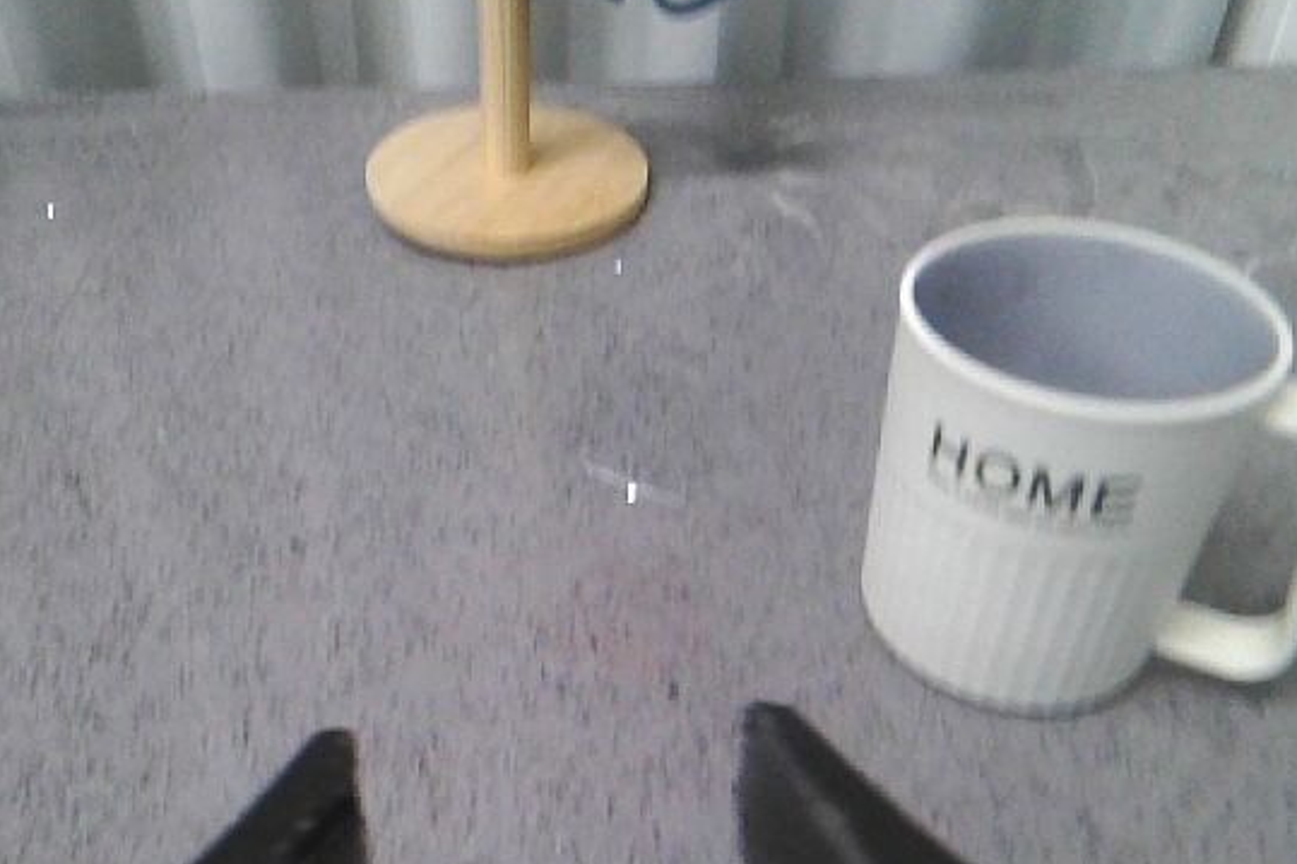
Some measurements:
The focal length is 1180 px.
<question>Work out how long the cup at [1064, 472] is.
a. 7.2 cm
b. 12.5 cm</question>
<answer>b. 12.5 cm</answer>
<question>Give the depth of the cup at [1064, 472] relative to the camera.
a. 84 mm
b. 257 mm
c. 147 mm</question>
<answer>b. 257 mm</answer>
